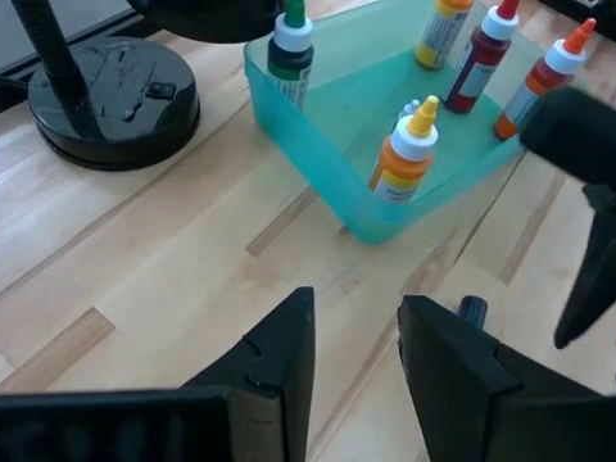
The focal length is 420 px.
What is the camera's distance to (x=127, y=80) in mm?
339

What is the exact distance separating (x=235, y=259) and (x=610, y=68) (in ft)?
1.683

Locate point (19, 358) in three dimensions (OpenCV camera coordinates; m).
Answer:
(-0.173, 0.077, 0.253)

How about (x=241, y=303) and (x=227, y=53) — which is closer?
(x=241, y=303)

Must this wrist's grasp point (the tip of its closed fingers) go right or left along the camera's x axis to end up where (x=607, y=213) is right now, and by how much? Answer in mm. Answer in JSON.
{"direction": "right", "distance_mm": 108}

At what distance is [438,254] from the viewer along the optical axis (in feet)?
1.068

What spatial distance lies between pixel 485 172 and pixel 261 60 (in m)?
0.212

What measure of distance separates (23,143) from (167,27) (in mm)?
153

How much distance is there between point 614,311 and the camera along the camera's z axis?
12.54 inches

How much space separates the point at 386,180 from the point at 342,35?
7.05 inches

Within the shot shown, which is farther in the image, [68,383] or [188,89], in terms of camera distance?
[188,89]

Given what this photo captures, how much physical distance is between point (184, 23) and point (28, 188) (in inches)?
6.53

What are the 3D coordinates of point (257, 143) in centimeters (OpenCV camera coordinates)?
(-4.3, -7.6, 36.1)

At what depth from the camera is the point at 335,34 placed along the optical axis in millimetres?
373

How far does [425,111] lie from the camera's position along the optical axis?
24.1 centimetres

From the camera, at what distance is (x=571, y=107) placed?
15.2 centimetres

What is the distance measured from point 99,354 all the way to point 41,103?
0.640 ft

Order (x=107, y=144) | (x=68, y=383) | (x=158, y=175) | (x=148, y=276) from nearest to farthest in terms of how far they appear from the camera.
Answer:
1. (x=68, y=383)
2. (x=148, y=276)
3. (x=107, y=144)
4. (x=158, y=175)

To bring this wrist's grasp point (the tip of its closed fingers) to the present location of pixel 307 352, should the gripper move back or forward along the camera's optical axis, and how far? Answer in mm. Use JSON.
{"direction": "back", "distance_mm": 33}

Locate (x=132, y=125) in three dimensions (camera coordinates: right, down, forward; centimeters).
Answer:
(-13.2, -8.0, 31.8)

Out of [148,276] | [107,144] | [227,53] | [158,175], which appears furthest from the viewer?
[227,53]

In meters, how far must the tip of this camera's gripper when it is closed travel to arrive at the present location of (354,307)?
0.190

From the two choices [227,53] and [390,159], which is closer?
[390,159]

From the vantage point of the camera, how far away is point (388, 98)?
0.409 m

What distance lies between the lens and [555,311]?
1.024 feet

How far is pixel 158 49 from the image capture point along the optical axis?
0.362 meters

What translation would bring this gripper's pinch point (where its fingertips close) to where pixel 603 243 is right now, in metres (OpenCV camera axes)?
(0.115, -0.015, 0.066)
